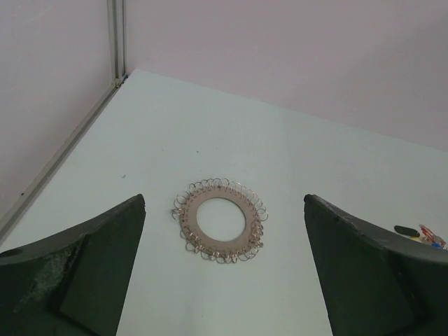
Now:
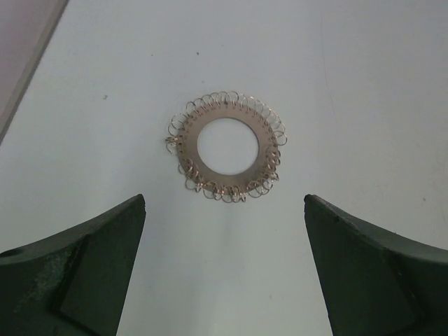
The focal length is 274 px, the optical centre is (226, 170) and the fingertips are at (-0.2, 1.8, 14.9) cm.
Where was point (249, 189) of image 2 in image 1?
[238, 254]
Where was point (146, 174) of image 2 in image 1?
[153, 236]
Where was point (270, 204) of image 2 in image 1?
[256, 266]
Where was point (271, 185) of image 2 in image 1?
[257, 250]
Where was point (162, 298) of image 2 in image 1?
out of view
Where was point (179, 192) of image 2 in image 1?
[180, 252]
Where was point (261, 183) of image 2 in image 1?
[248, 249]
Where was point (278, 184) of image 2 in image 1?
[262, 250]
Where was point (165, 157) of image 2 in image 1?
[170, 224]
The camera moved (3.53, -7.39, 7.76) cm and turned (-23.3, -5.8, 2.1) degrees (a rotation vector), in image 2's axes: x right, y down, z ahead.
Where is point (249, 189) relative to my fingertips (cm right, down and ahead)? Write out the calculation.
In image 1: (238, 254)
Lens distortion: small
Corrected for the turn = (238, 254) rotated by (23.3, 5.8, -2.1) degrees = (266, 139)
Disparity in y = 139 - 189 = -50 px
Pixels from centre = 139 - 170 = -31 px
Depth = (focal length * move down - pixels from centre * move ahead) / disparity = (274 * (-7.39) - (-31) * 7.76) / (-50) = (-2024.86 - (-240.56)) / (-50) = -1784.3 / (-50) = 35.7 cm
Right of the camera = (x - centre x) * depth / focal length = (249 - 226) * 35.7 / 274 = 3.0 cm
Down from the camera = (y - centre y) * depth / focal length = (189 - 170) * 35.7 / 274 = 2.5 cm
Offset = (right, down, depth) - fingertips = (3.0, 2.5, 35.7) - (-0.2, 1.8, 14.9) = (3.2, 0.7, 20.8) cm
Would closing now pinch that exact spot? no
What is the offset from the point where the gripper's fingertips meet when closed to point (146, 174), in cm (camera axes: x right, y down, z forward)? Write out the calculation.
In image 1: (153, 236)
Lens distortion: small
Corrected for the turn = (153, 236) rotated by (23.3, 5.8, -2.1) degrees = (184, 125)
Disparity in y = 125 - 174 = -49 px
Pixels from centre = 125 - 170 = -45 px
Depth = (focal length * move down - pixels from centre * move ahead) / disparity = (274 * (-7.39) - (-45) * 7.76) / (-49) = (-2024.86 - (-349.2)) / (-49) = -1675.66 / (-49) = 34.2 cm
Right of the camera = (x - centre x) * depth / focal length = (146 - 226) * 34.2 / 274 = -10.0 cm
Down from the camera = (y - centre y) * depth / focal length = (174 - 170) * 34.2 / 274 = 0.5 cm
Offset = (right, down, depth) - fingertips = (-10.0, 0.5, 34.2) - (-0.2, 1.8, 14.9) = (-9.8, -1.3, 19.3) cm
Would closing now pinch that exact spot? no
